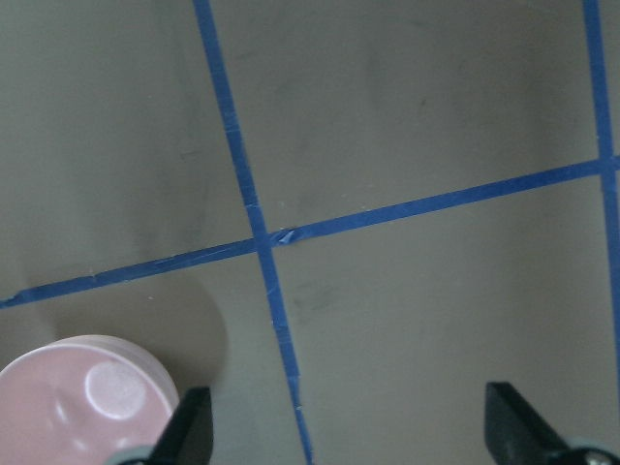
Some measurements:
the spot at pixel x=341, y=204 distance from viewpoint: 29.9 cm.
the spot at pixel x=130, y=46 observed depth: 27.9 cm.
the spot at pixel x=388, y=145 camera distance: 29.2 cm.
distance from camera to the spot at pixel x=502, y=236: 30.4 cm.
